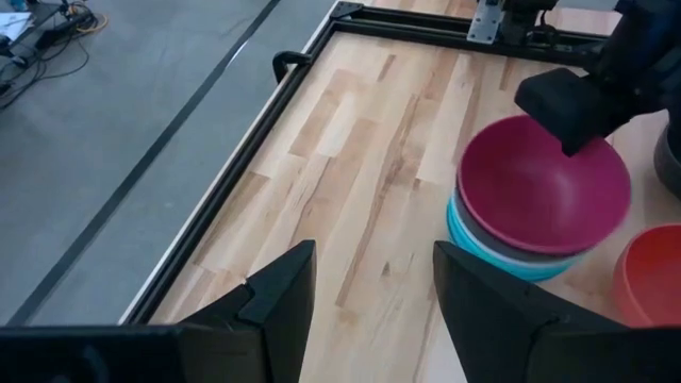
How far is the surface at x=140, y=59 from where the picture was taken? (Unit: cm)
231.1 centimeters
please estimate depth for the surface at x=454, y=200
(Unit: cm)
37.3 centimeters
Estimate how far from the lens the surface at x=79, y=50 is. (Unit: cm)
244.8 centimeters
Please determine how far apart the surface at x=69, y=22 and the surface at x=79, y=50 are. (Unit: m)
0.357 meters
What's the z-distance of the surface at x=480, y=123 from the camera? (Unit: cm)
57.8 centimeters
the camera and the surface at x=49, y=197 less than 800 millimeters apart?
no
